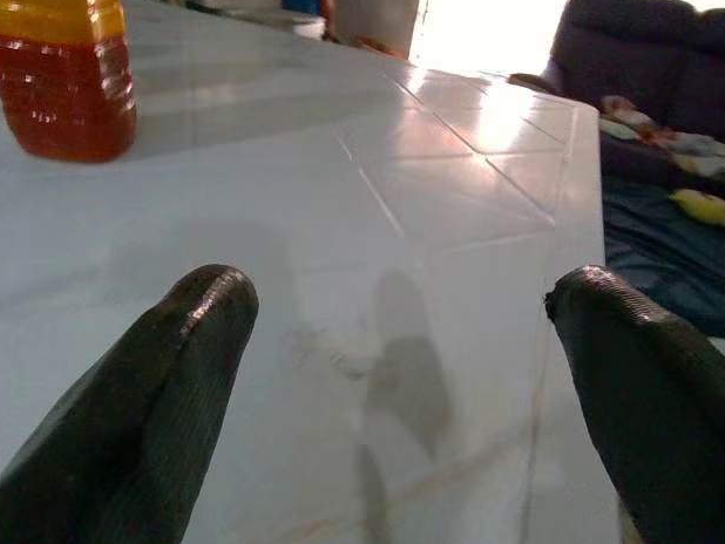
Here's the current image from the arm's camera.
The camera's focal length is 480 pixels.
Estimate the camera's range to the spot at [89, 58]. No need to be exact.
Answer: Approximately 24 centimeters.
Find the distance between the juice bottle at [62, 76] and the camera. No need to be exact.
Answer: I'd estimate 24 centimeters.
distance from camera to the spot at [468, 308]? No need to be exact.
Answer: About 22 centimeters from the camera.
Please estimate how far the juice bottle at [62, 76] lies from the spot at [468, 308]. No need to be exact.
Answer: I'd say 23 centimeters.
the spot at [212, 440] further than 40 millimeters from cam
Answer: Yes
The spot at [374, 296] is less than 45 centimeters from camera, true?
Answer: Yes
